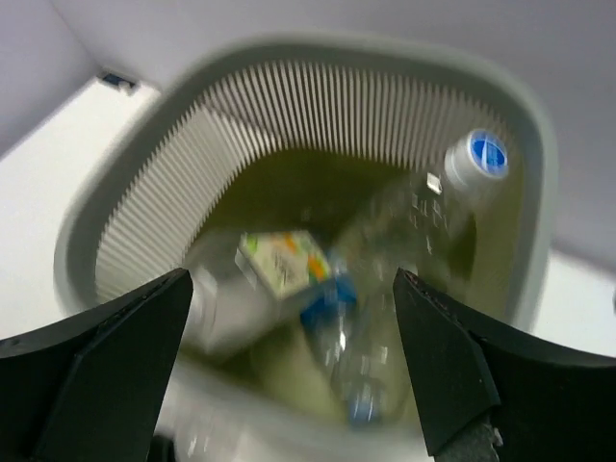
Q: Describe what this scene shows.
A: A grey container with ribbed or slotted sides sits on a white surface, with two dark gripper fingers reaching in from the bottom of the view. Several items lie inside it, including clear bottle-like objects and something with a green and orange patterned face. The picture is quite blurry, so fine details are hard to make out.
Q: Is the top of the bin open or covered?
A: Open
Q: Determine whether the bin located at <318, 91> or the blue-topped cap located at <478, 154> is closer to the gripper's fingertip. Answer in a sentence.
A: It's the blue-topped cap.
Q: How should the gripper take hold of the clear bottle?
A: Close the fingers gently around its body so the thin-looking clear sides don't get crushed.
